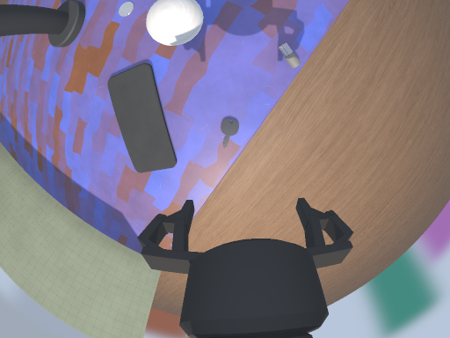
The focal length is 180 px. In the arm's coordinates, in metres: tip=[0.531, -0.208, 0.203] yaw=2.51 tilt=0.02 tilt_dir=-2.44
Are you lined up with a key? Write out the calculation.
Key: at (228, 128)
Where the gripper would land: (239, 146)
Offset right in the picture ≈ -0.014 m
Offset up in the picture ≈ 0.027 m
Picture right, in the arm's axes = (cos(yaw), sin(yaw)) = (cos(2.51), sin(2.51)) = (-0.807, 0.590)
Picture up, in the arm's axes = (-sin(yaw), cos(yaw)) = (-0.590, -0.807)
Move = offset right * picture right + offset up * picture up = -0.014 * (-0.807, 0.590) + 0.027 * (-0.590, -0.807) = (-0.005, -0.030) m
Target = tip + move = (0.531, -0.208) + (-0.005, -0.030) = (0.526, -0.238) m
Distance to move = sqrt((-0.005)^2 + (-0.030)^2) = 0.030 m
Lined up (within 0.02 m)? 0.030 >= 0.02, so no
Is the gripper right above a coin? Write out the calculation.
Coin: at (126, 9)
Where the gripper would land: (239, 146)
Offset right in the picture ≈ -0.155 m
Offset up in the picture ≈ 0.226 m
Picture right, in the arm's axes = (cos(yaw), sin(yaw)) = (cos(2.51), sin(2.51)) = (-0.807, 0.590)
Picture up, in the arm's axes = (-sin(yaw), cos(yaw)) = (-0.590, -0.807)
Move = offset right * picture right + offset up * picture up = -0.155 * (-0.807, 0.590) + 0.226 * (-0.590, -0.807) = (-0.008, -0.274) m
Target = tip + move = (0.531, -0.208) + (-0.008, -0.274) = (0.523, -0.482) m
Distance to move = sqrt((-0.008)^2 + (-0.274)^2) = 0.274 m
Lined up (within 0.02 m)? 0.274 >= 0.02, so no
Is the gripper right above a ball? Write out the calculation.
Ball: at (174, 21)
Where the gripper would land: (239, 146)
Offset right in the picture ≈ -0.062 m
Offset up in the picture ≈ 0.160 m
Picture right, in the arm's axes = (cos(yaw), sin(yaw)) = (cos(2.51), sin(2.51)) = (-0.807, 0.590)
Picture up, in the arm's axes = (-sin(yaw), cos(yaw)) = (-0.590, -0.807)
Move = offset right * picture right + offset up * picture up = -0.062 * (-0.807, 0.590) + 0.160 * (-0.590, -0.807) = (-0.044, -0.166) m
Target = tip + move = (0.531, -0.208) + (-0.044, -0.166) = (0.487, -0.374) m
Distance to move = sqrt((-0.044)^2 + (-0.166)^2) = 0.172 m
Lined up (within 0.02 m)? 0.172 >= 0.02, so no
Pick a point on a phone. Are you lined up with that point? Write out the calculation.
Phone: at (141, 119)
Where the gripper would land: (239, 146)
Offset right in the picture ≈ -0.137 m
Offset up in the picture ≈ 0.051 m
Picture right, in the arm's axes = (cos(yaw), sin(yaw)) = (cos(2.51), sin(2.51)) = (-0.807, 0.590)
Picture up, in the arm's axes = (-sin(yaw), cos(yaw)) = (-0.590, -0.807)
Move = offset right * picture right + offset up * picture up = -0.137 * (-0.807, 0.590) + 0.051 * (-0.590, -0.807) = (0.080, -0.122) m
Target = tip + move = (0.531, -0.208) + (0.080, -0.122) = (0.611, -0.330) m
Distance to move = sqrt(0.080^2 + (-0.122)^2) = 0.146 m
Lined up (within 0.02 m)? 0.146 >= 0.02, so no
